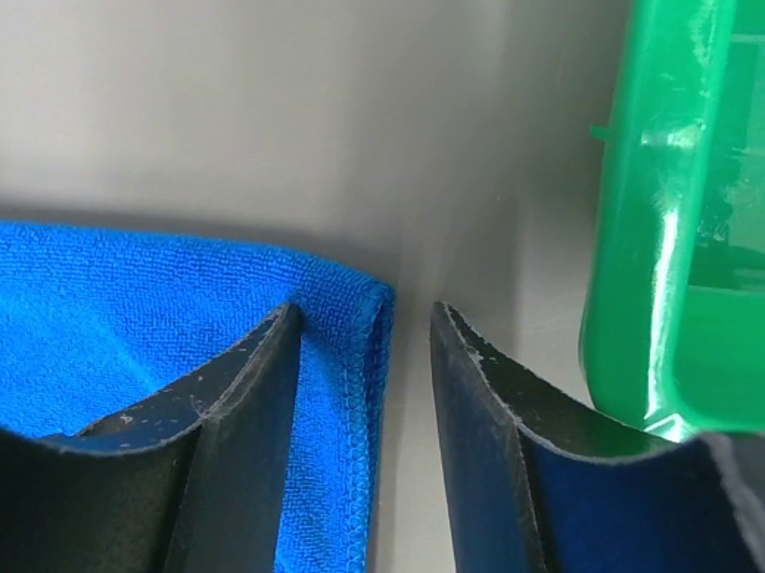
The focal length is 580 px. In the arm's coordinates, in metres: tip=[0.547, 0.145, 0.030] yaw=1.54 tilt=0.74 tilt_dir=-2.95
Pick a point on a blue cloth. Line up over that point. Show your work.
Blue cloth: at (46, 327)
Where the gripper would land: (364, 313)
Gap right in the image ~ -0.098 m
Gap up in the image ~ -0.011 m
Image right, in the arm's axes = (cos(yaw), sin(yaw)) = (cos(1.54), sin(1.54)) = (0.031, 1.000)
Image up, in the arm's axes = (-sin(yaw), cos(yaw)) = (-1.000, 0.031)
Move = gap right * image right + gap up * image up = -0.098 * (0.031, 1.000) + (-0.011) * (-1.000, 0.031) = (0.008, -0.098) m
New position = tip + move = (0.547, 0.145) + (0.008, -0.098) = (0.555, 0.047) m
Length of the move = sqrt(0.008**2 + (-0.098)**2) = 0.098 m
Lined up before the move (within 0.02 m)? 0.098 >= 0.02, so no
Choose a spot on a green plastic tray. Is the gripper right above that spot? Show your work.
Green plastic tray: at (718, 320)
Where the gripper would land: (364, 313)
Gap right in the image ~ 0.079 m
Gap up in the image ~ 0.008 m
Image right, in the arm's axes = (cos(yaw), sin(yaw)) = (cos(1.54), sin(1.54)) = (0.031, 1.000)
Image up, in the arm's axes = (-sin(yaw), cos(yaw)) = (-1.000, 0.031)
Move = gap right * image right + gap up * image up = 0.079 * (0.031, 1.000) + 0.008 * (-1.000, 0.031) = (-0.006, 0.079) m
New position = tip + move = (0.547, 0.145) + (-0.006, 0.079) = (0.541, 0.224) m
Length of the move = sqrt((-0.006)**2 + 0.079**2) = 0.079 m
Lined up (within 0.02 m)? 0.079 >= 0.02, so no
